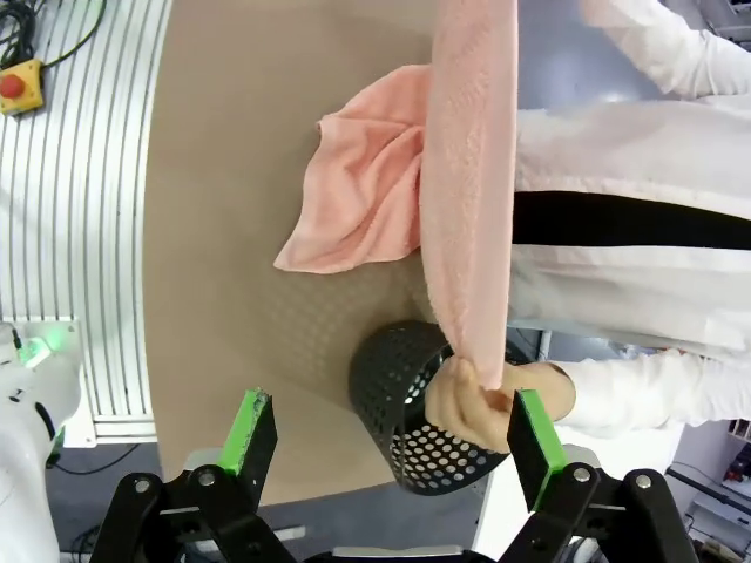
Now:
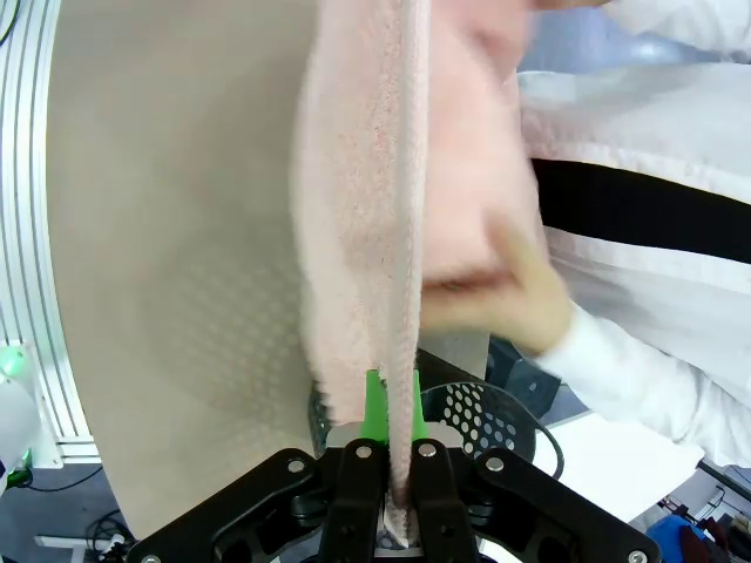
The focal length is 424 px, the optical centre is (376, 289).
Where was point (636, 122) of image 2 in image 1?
[602, 155]
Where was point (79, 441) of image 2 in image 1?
[115, 420]
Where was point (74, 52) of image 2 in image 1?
[180, 62]
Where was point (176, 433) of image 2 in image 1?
[233, 398]
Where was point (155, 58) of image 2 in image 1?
[250, 80]
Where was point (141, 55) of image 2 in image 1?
[238, 76]
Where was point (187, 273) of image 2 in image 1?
[262, 255]
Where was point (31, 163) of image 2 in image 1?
[105, 155]
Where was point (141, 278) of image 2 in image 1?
[223, 256]
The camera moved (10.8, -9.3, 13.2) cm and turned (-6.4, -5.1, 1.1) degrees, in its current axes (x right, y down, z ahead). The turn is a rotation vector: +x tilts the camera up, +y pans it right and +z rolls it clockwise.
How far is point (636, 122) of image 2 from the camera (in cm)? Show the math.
Same point in image 1: (602, 155)
Lens distortion: too large to triangulate
Depth by eye ≈ 38.0 cm
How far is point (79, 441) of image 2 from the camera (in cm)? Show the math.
Same point in image 1: (115, 420)
Lens distortion: too large to triangulate
Depth by eye ≈ 58.0 cm
